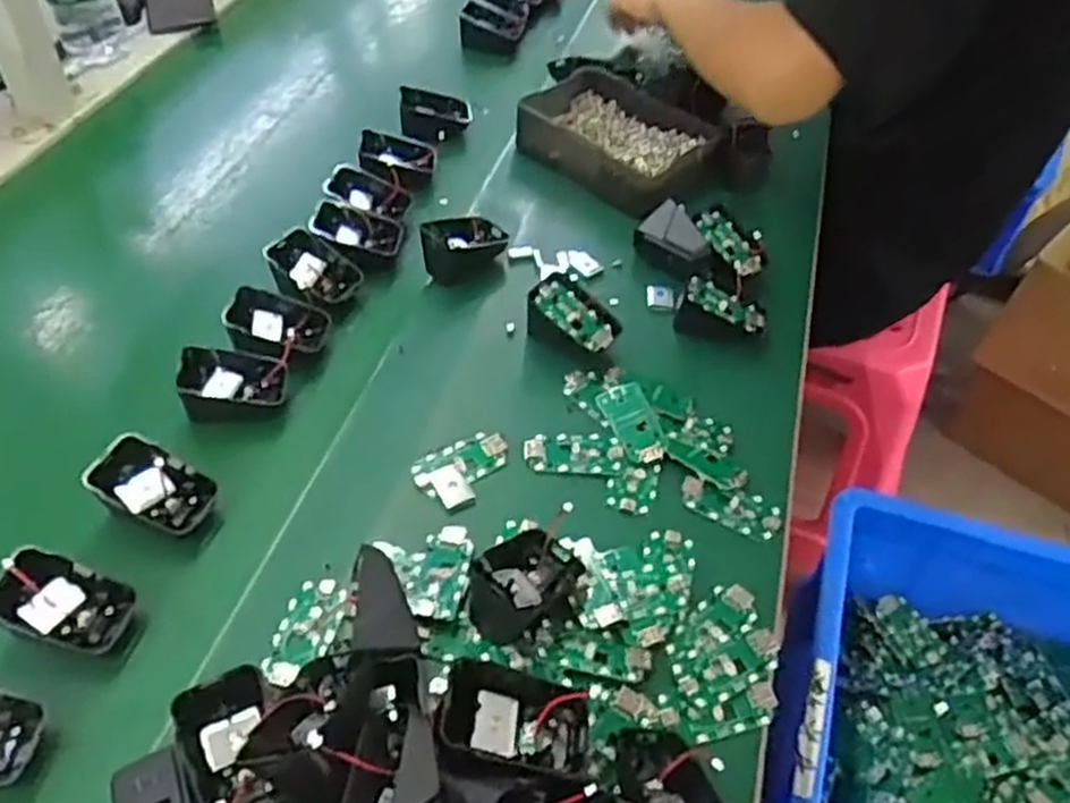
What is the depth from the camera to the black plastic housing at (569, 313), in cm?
64.4
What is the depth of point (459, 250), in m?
0.678
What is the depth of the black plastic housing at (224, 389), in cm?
59.7
